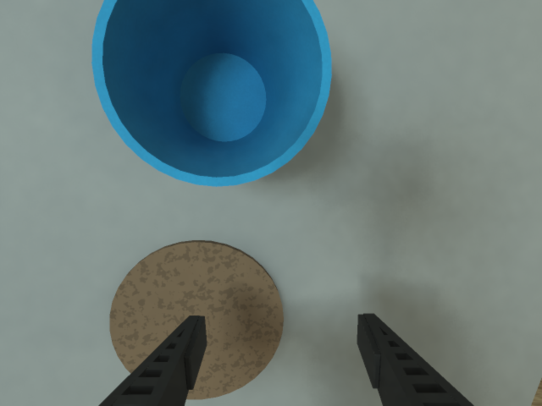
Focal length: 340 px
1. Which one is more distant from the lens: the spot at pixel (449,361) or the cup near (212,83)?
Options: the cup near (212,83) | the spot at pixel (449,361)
the spot at pixel (449,361)
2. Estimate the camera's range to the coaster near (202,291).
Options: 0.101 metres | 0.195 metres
0.195 metres
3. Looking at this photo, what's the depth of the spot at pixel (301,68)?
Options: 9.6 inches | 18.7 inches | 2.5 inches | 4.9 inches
4.9 inches
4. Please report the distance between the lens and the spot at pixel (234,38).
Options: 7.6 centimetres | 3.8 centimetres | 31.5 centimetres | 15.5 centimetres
15.5 centimetres
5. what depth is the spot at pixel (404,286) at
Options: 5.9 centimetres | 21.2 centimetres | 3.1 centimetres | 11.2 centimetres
21.2 centimetres
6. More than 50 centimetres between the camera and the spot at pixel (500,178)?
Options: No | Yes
No
